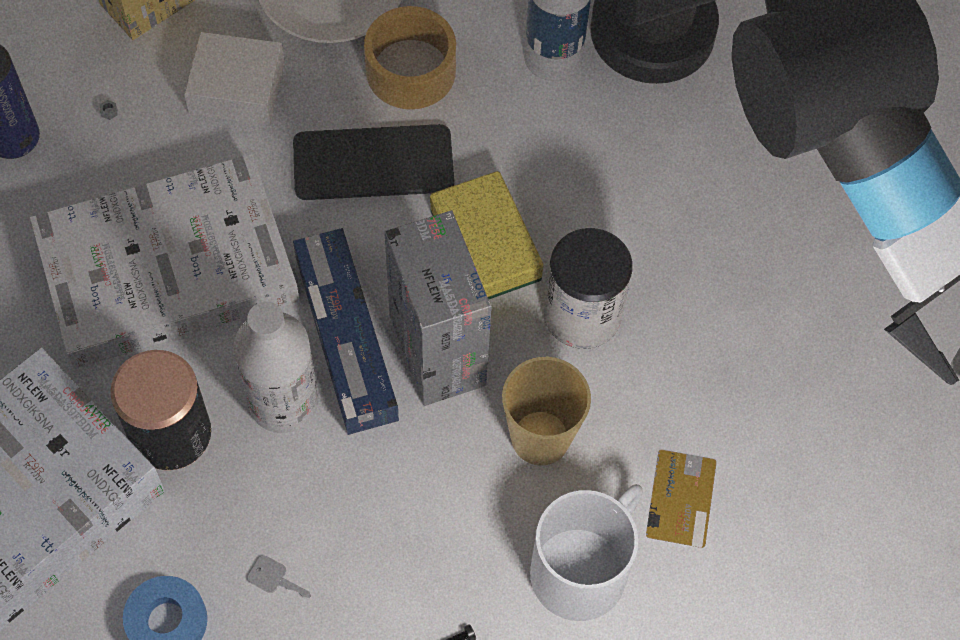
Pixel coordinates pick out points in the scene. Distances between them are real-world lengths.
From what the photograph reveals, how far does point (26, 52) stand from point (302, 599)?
64.5cm

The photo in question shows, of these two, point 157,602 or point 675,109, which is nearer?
point 157,602

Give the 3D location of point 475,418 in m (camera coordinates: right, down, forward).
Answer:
(-0.004, 0.091, 1.579)

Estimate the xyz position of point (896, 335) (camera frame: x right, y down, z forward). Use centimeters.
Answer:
(29.8, 1.1, 122.4)

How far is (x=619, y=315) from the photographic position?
1.577 metres

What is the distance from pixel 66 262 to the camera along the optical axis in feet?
5.246

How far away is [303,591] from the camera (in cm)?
150.3

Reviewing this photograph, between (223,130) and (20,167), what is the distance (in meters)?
0.201

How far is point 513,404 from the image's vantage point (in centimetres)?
153.3

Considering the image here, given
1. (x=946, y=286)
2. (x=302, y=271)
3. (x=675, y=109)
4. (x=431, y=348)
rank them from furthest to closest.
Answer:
(x=675, y=109) → (x=302, y=271) → (x=431, y=348) → (x=946, y=286)

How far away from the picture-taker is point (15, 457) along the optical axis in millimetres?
1486

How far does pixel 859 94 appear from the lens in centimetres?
113.8

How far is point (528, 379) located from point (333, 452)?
19.4 cm

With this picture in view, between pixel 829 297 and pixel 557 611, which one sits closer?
pixel 557 611

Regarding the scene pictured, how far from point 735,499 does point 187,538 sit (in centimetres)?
49.4

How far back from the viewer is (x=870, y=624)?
1505 mm

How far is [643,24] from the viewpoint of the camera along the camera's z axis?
1694 millimetres
